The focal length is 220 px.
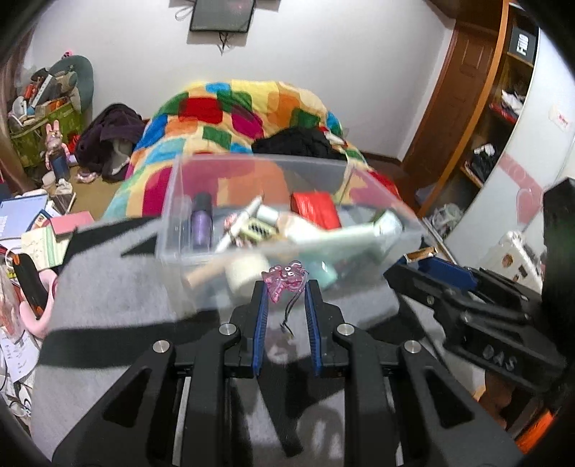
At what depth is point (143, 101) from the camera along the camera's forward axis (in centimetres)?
115.0

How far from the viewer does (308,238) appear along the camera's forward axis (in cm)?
24.1

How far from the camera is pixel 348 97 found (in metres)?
1.629

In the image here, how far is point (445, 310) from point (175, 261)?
0.154 metres

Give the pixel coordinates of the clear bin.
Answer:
[288, 169]

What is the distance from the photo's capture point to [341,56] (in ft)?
4.301

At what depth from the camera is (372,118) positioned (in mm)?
1839

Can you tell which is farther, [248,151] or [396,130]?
[396,130]

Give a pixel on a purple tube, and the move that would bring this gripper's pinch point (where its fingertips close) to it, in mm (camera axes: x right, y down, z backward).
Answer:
(201, 225), offset (-90, -42, -88)

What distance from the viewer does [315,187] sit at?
0.314 meters

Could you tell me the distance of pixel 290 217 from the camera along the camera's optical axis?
259mm

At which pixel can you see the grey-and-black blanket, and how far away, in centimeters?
(119,298), 14.9 centimeters

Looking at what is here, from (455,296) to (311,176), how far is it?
0.802 feet

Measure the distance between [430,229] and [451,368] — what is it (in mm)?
1473

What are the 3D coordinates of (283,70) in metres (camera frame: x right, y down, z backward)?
(-0.037, -1.206, -1.337)

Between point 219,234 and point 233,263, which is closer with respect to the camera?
point 233,263

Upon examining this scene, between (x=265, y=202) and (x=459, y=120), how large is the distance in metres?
2.136

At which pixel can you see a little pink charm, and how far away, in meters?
[284,280], 0.132 meters

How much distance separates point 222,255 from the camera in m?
0.130

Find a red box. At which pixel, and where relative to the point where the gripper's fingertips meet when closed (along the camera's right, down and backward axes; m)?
[316,210], offset (0.037, -0.062, -0.150)

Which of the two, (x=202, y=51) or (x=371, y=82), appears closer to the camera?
(x=202, y=51)

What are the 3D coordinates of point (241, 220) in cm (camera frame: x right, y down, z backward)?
(-5.1, -1.3, -24.2)
